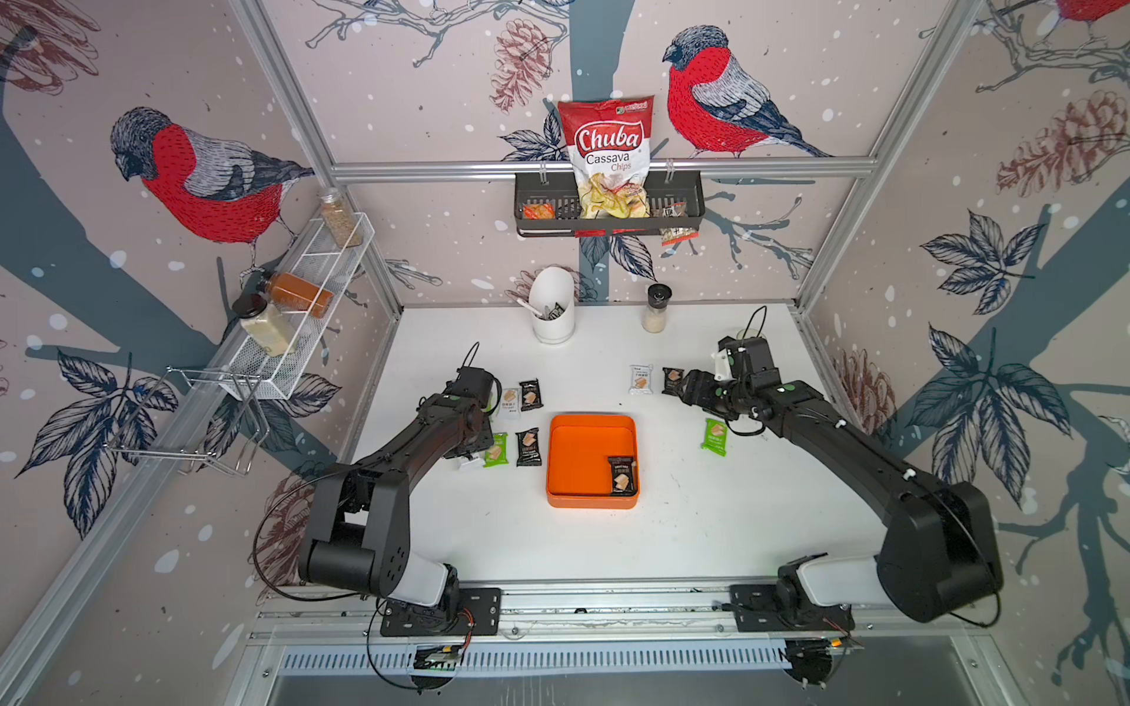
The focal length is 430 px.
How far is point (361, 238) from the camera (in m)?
0.916
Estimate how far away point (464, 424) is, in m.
0.654
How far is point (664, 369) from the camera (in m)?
1.071
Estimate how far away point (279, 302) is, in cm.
73.4
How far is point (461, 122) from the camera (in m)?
0.890
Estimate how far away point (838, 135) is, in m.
0.911
